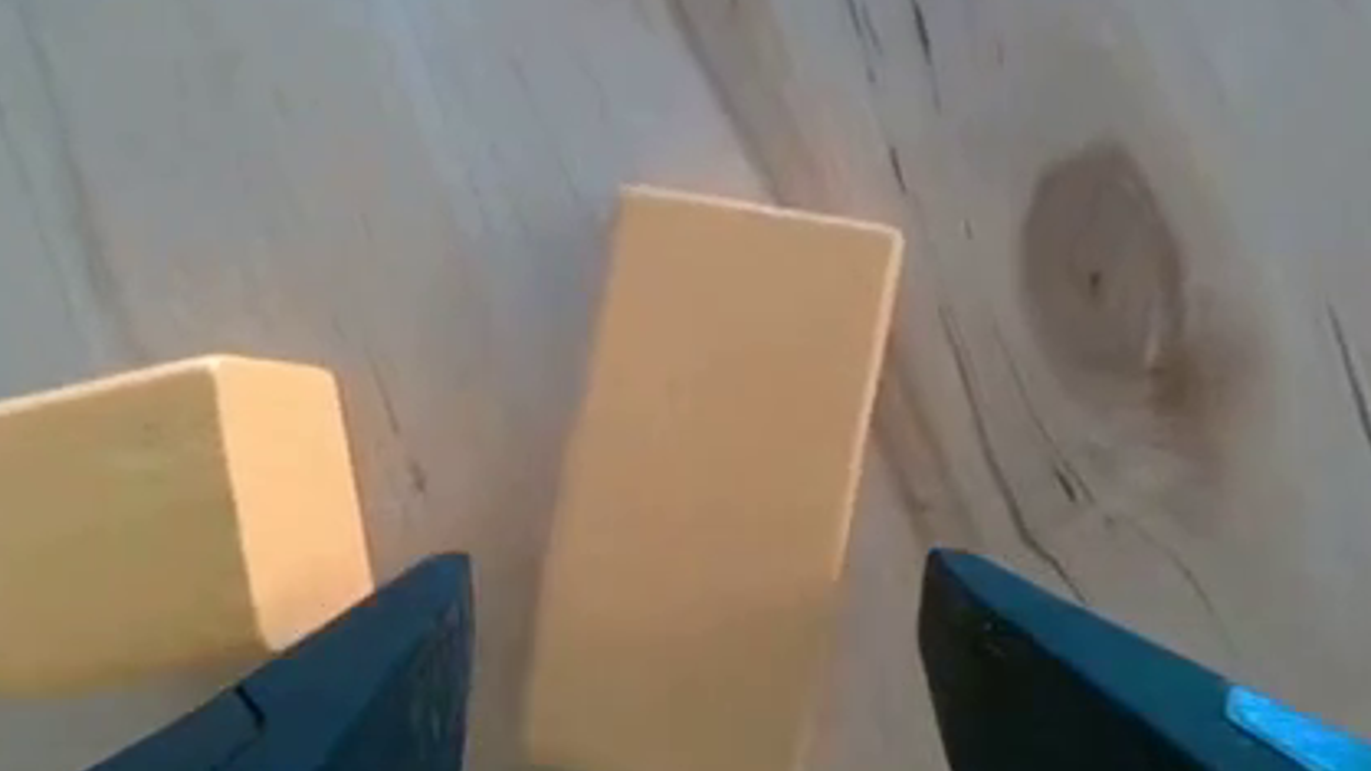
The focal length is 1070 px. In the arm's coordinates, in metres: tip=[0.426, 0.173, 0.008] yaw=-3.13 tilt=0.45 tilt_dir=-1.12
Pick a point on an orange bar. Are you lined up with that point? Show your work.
Orange bar: pixel (710, 490)
Spot straight below the gripper: (710, 595)
Offset right in the picture ≈ 0.001 m
Offset up in the picture ≈ 0.011 m
Picture right, in the arm's axes = (cos(yaw), sin(yaw)) = (cos(-3.13), sin(-3.13)) = (-1.000, -0.012)
Picture up, in the arm's axes = (-sin(yaw), cos(yaw)) = (0.012, -1.000)
Move = offset right × picture right + offset up × picture up = 0.001 × (-1.000, -0.012) + 0.011 × (0.012, -1.000) = (-0.001, -0.011) m
New position = tip + move = (0.426, 0.173) + (-0.001, -0.011) = (0.425, 0.162) m
Length of the move = √((-0.001)² + (-0.011)²) = 0.011 m
Lined up (within 0.02 m)? 0.011 < 0.02, so yes
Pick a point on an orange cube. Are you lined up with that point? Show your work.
Orange cube: pixel (155, 516)
Spot straight below the gripper: (710, 595)
Offset right in the picture ≈ -0.052 m
Offset up in the picture ≈ 0.008 m
Picture right, in the arm's axes = (cos(yaw), sin(yaw)) = (cos(-3.13), sin(-3.13)) = (-1.000, -0.012)
Picture up, in the arm's axes = (-sin(yaw), cos(yaw)) = (0.012, -1.000)
Move = offset right × picture right + offset up × picture up = -0.052 × (-1.000, -0.012) + 0.008 × (0.012, -1.000) = (0.052, -0.007) m
New position = tip + move = (0.426, 0.173) + (0.052, -0.007) = (0.478, 0.166) m
Length of the move = √(0.052² + (-0.007)²) = 0.052 m
Lined up (within 0.02 m)? 0.052 ≥ 0.02, so no
